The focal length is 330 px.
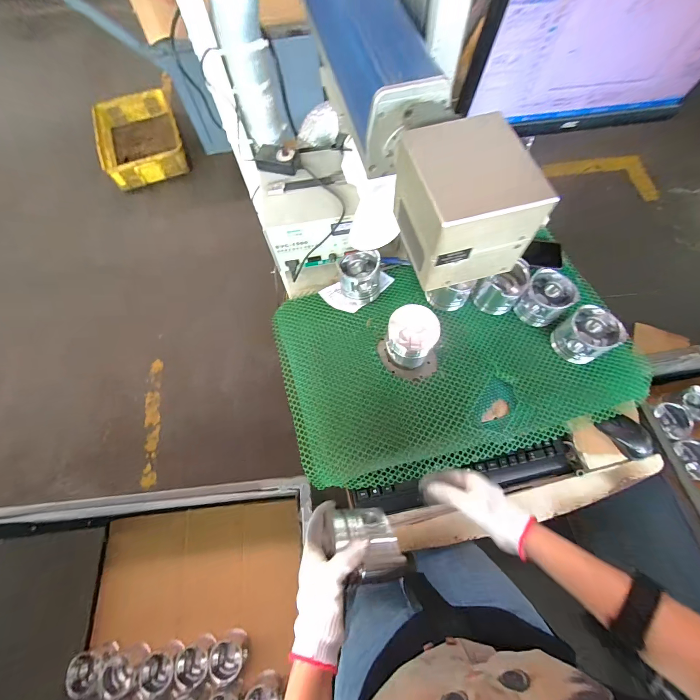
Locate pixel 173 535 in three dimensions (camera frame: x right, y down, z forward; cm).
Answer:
(-56.5, 59.3, 104.5)

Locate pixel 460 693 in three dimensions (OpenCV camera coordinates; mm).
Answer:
(79, 244, 232)

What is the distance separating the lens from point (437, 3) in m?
0.39

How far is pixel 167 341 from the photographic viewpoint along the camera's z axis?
4.950ft

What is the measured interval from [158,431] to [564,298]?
4.910ft

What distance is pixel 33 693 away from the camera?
3.051 feet

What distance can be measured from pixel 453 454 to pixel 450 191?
44.7 centimetres

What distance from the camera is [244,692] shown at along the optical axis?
86.0 cm

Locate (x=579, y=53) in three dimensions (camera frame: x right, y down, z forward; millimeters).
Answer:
(330, -427, 470)

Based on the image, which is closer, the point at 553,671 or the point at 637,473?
the point at 553,671

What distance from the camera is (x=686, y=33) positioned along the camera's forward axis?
18.41 inches

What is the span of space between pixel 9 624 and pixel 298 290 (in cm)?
118.1

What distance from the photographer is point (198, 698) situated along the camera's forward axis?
2.750ft

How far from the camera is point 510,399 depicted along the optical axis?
2.051 feet

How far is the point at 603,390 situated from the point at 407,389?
0.38 metres

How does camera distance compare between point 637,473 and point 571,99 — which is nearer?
point 571,99

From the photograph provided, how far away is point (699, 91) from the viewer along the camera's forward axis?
165.2cm

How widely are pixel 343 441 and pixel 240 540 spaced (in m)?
0.68

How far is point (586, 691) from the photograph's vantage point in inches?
8.70

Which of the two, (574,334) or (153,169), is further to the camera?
(153,169)

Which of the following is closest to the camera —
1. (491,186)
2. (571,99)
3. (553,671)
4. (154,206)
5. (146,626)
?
(553,671)

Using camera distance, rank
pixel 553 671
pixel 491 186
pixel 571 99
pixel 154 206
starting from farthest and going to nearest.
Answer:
pixel 154 206 → pixel 571 99 → pixel 491 186 → pixel 553 671

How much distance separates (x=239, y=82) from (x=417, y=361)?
629 millimetres
